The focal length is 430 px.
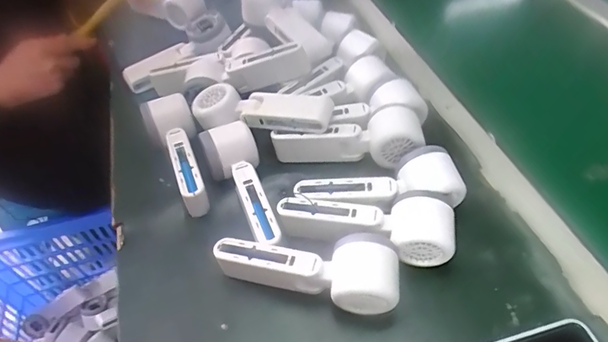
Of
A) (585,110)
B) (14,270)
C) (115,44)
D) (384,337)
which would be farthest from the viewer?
(585,110)

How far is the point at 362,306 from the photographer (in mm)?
365

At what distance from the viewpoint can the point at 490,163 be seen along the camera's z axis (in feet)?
1.57

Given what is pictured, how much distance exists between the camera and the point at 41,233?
810 mm

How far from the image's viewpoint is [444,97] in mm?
571

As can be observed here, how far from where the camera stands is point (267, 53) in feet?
1.67

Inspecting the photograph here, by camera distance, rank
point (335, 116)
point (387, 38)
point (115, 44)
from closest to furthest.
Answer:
point (335, 116)
point (115, 44)
point (387, 38)

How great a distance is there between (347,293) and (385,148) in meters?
0.17

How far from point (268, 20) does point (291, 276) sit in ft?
1.15

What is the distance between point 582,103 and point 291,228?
1.15 metres

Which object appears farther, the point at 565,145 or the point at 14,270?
the point at 565,145

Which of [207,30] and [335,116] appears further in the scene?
[207,30]

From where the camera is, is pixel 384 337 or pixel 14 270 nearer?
pixel 384 337

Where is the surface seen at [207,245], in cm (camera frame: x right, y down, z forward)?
(-9.9, 7.7, 43.7)

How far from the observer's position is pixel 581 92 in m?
1.20

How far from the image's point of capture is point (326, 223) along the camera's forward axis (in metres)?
0.41

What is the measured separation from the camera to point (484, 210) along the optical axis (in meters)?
0.44

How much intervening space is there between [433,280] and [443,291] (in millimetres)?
13

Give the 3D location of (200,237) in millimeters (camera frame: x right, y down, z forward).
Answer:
(-109, 70, 447)

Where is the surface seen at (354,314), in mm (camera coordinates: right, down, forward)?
(45, 127, 377)

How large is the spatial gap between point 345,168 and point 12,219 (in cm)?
66.9

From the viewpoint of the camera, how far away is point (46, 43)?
488mm

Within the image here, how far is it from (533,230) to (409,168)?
0.441ft
